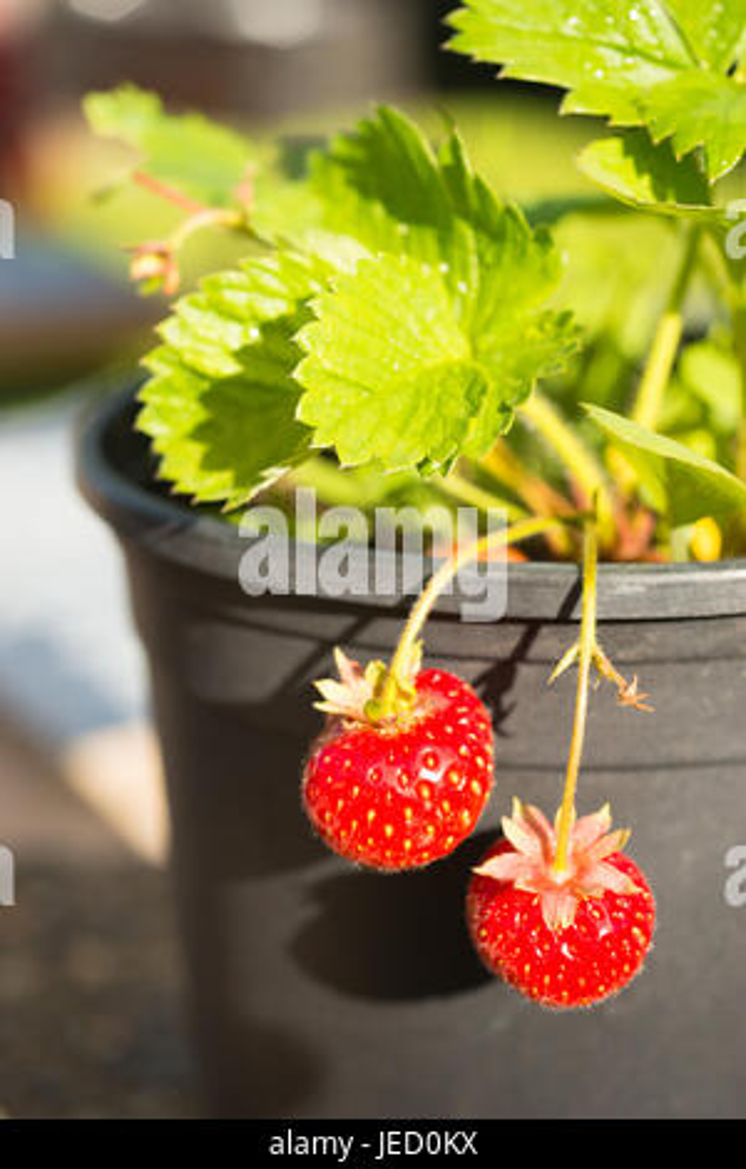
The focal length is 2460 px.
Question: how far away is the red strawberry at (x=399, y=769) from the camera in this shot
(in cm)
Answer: 34.5 centimeters.

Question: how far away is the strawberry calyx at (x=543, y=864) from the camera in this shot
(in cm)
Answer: 35.8 centimeters.

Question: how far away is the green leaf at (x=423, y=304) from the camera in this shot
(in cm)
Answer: 38.7 centimeters.

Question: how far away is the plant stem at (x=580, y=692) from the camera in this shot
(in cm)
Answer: 35.3 centimeters.

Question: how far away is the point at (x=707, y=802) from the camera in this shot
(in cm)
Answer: 40.2 centimeters.

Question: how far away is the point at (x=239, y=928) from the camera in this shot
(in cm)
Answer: 44.1 centimeters.

